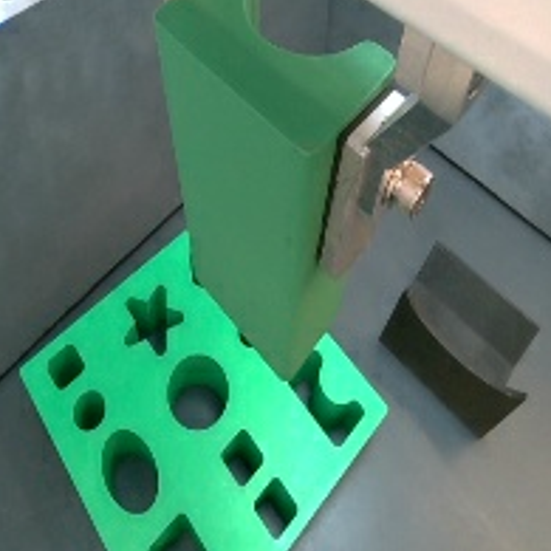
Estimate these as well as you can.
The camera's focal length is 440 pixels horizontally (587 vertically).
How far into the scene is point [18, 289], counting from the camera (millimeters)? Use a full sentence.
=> The estimated depth of point [18, 289] from the camera is 389 mm.
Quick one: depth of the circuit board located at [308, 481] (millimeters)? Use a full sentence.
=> I can't spot any circuit board.
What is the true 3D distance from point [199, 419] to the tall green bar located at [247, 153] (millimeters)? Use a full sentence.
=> The distance of point [199, 419] from the tall green bar located at [247, 153] is about 324 mm.
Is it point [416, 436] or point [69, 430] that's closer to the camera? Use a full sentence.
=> Measured from the camera, the closer of point [416, 436] and point [69, 430] is point [69, 430].
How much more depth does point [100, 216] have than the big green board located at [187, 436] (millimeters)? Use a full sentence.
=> The depth of point [100, 216] minus the depth of the big green board located at [187, 436] comes out to 92 mm.
